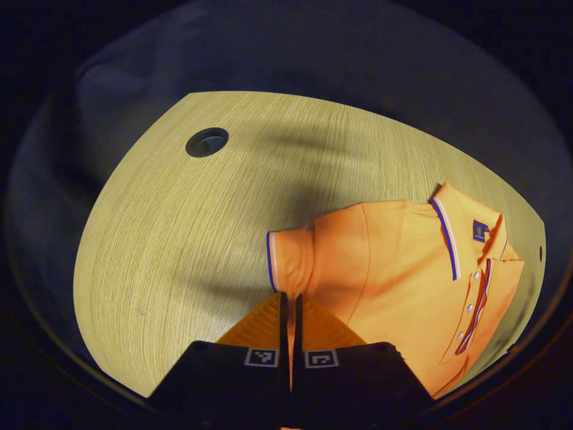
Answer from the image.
point 334,83 observed depth:
21.2 cm
farther item, point 224,117 vs point 249,297:
point 224,117
point 337,174 depth from viewpoint:
18.7 cm
3D dist point 160,192 to point 337,174:
20.0 cm
camera depth of point 383,291:
14.4 cm
